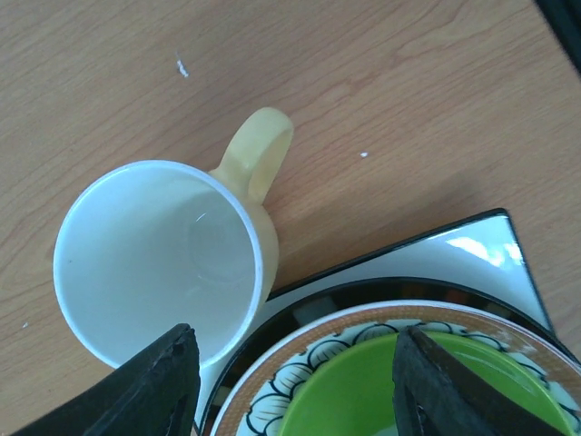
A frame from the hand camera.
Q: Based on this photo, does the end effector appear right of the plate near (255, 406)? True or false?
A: True
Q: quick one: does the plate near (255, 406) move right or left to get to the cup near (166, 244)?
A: Left
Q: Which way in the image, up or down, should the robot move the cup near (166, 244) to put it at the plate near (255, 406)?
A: Down
